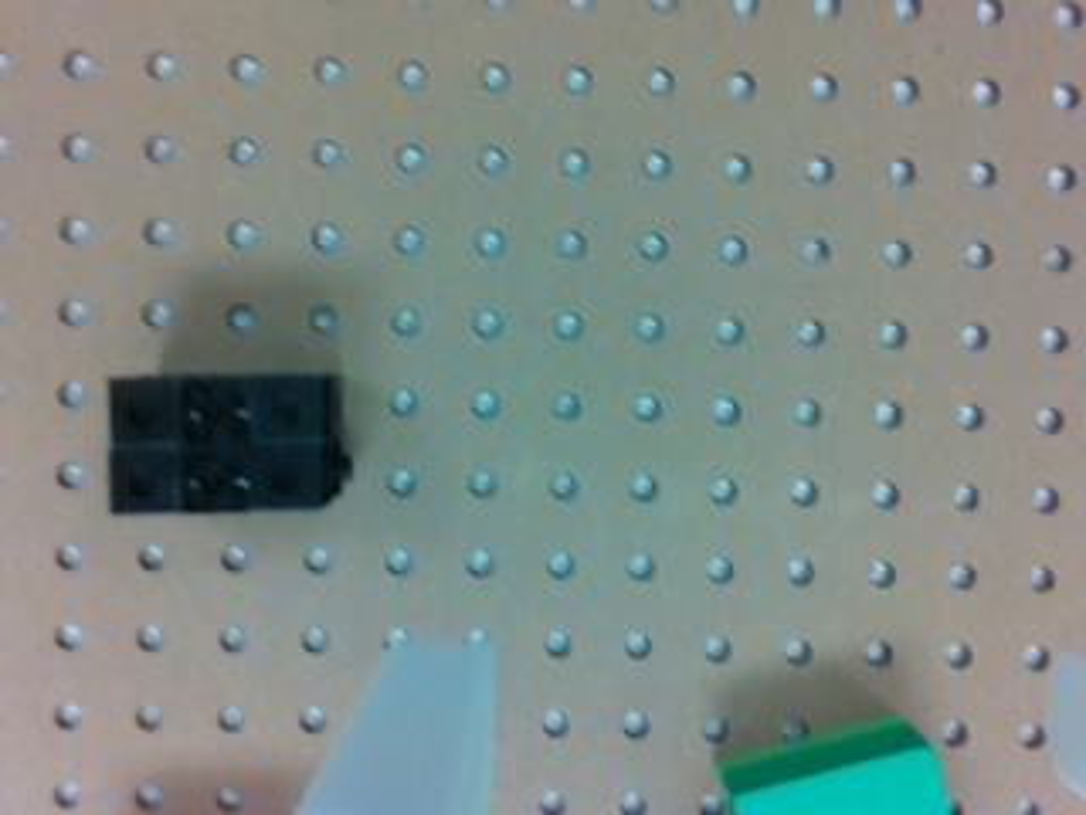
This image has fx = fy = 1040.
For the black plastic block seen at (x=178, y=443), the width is 4 cm.
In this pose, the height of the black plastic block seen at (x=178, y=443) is 4 cm.
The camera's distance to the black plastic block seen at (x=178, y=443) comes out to 29 cm.
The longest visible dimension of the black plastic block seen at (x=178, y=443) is 6 cm.
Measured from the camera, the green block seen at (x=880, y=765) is 30 cm away.
